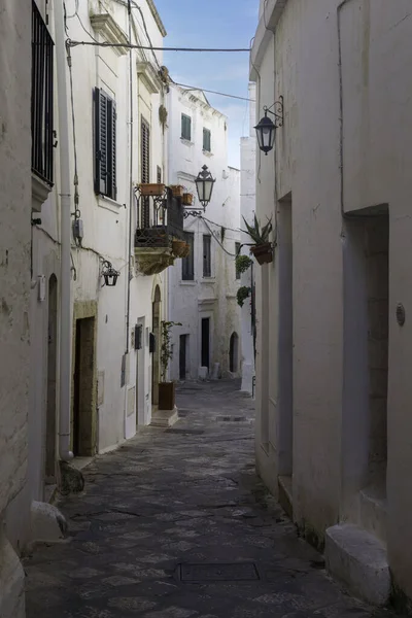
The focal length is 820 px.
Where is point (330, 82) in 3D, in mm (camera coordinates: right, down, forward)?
(975, -1777, 6441)

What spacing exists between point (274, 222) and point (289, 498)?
316cm

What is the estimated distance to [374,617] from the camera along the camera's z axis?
4.91 meters

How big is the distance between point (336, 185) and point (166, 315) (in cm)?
1554

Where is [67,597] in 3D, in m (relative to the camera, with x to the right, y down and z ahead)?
(-0.91, 1.90, 5.39)

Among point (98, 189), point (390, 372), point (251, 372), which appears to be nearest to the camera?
point (390, 372)

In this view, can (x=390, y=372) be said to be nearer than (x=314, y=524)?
Yes

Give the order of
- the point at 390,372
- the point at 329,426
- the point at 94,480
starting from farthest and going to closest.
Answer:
the point at 94,480 > the point at 329,426 > the point at 390,372

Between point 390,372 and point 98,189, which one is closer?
point 390,372

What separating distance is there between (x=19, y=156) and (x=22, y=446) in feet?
5.83

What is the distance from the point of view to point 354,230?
239 inches

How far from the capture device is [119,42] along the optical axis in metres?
13.4

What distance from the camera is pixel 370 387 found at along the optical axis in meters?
6.14

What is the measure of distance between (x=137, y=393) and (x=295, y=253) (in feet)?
32.1

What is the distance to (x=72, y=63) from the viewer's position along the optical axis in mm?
10641

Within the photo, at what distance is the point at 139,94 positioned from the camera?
16609 mm

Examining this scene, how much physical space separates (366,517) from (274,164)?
490 centimetres

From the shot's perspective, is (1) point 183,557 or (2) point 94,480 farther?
(2) point 94,480

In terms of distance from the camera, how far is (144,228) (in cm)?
1652

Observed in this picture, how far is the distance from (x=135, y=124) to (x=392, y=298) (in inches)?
478

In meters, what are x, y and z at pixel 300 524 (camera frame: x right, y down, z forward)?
(0.85, 1.95, 7.40)

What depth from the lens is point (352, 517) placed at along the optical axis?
6035mm

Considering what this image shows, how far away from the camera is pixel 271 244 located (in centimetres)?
950
